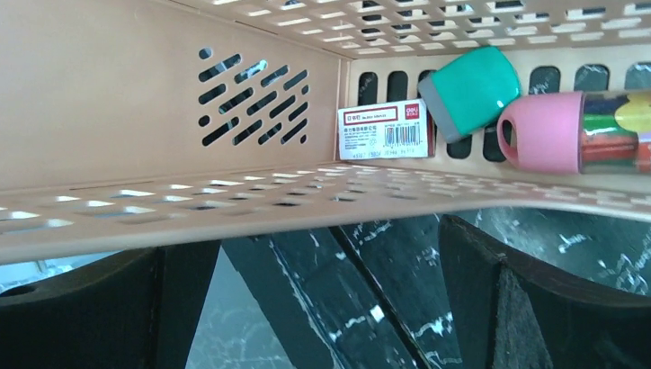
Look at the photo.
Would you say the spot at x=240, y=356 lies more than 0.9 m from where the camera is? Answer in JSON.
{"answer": false}

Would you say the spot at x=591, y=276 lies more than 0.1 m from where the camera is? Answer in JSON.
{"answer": true}

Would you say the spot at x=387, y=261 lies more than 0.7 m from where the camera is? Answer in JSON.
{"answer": false}

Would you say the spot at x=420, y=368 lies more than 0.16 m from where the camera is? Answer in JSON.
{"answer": true}

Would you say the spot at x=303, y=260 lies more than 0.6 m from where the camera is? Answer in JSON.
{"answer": false}

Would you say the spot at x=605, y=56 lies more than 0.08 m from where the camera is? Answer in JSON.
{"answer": true}

